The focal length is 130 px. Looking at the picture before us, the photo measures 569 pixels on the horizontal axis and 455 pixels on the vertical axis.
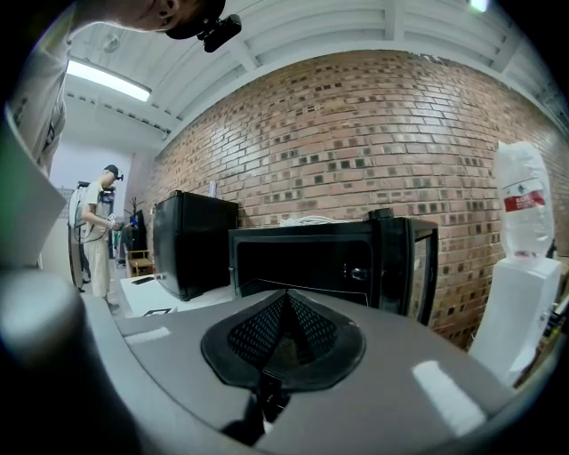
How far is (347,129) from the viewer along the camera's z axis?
1.932ft

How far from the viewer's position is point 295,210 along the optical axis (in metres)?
0.692

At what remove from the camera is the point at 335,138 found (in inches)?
24.15

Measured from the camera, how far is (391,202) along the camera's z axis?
0.510 m

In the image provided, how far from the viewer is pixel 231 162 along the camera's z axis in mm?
900

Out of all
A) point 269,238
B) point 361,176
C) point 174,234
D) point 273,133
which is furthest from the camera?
point 273,133

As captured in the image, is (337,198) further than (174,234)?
Yes

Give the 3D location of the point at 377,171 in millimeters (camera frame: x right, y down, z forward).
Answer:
(432, -256, 535)

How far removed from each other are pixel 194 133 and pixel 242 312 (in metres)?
1.914

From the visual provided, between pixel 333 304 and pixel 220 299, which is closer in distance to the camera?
pixel 333 304

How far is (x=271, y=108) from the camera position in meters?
0.783

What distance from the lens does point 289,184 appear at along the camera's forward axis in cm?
71.1

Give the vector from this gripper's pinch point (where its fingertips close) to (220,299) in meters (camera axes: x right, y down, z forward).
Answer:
(-0.289, 0.285, 0.429)

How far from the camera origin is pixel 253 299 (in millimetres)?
89

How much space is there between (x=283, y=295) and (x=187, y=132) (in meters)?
2.170

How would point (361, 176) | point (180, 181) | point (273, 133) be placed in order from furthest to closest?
point (180, 181)
point (273, 133)
point (361, 176)

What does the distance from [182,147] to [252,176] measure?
4.498 feet

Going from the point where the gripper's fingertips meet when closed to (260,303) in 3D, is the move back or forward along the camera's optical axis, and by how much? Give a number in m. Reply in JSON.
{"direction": "back", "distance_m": 0.023}

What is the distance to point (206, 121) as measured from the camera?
3.689 ft

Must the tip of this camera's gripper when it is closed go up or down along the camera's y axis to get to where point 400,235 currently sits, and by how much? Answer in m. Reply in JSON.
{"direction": "up", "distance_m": 0.039}

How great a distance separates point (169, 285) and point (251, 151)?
0.921 meters

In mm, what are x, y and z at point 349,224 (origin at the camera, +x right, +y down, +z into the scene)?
(114, -2, 225)

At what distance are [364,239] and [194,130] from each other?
1.980 m

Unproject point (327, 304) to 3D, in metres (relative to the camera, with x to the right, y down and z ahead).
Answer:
(0.028, 0.053, 0.081)

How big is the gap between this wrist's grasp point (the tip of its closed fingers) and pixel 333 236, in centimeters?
16.4

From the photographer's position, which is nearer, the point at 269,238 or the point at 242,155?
the point at 269,238

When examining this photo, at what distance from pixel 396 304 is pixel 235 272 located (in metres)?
0.362
